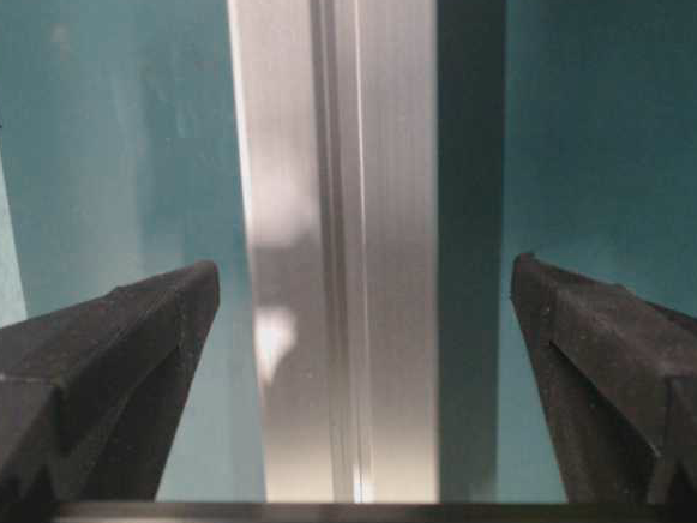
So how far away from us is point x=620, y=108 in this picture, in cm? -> Depth: 17.1 cm.
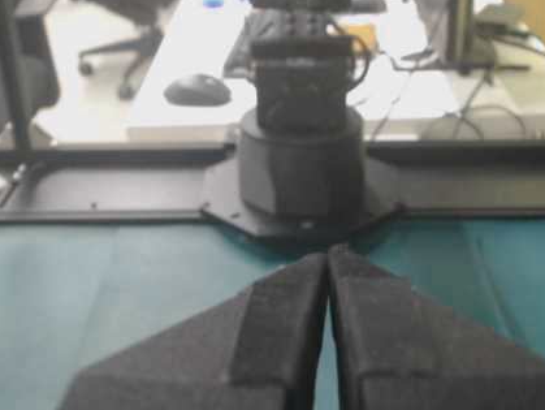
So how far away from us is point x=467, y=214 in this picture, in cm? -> Depth: 81.6 cm.
